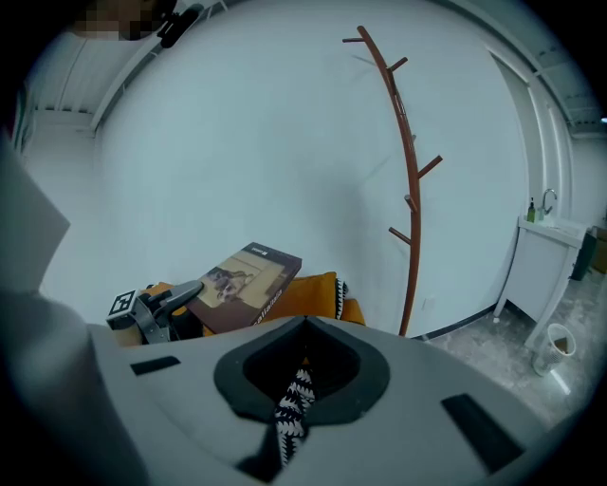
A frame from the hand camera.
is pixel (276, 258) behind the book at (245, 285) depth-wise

Yes.

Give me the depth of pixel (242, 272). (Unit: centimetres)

Around 28.5 cm.

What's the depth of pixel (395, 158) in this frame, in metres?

Around 0.458 m.

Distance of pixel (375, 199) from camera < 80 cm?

Yes.

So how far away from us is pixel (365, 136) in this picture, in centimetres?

Around 44.7 cm.

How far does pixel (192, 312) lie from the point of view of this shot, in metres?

Around 0.206 m.

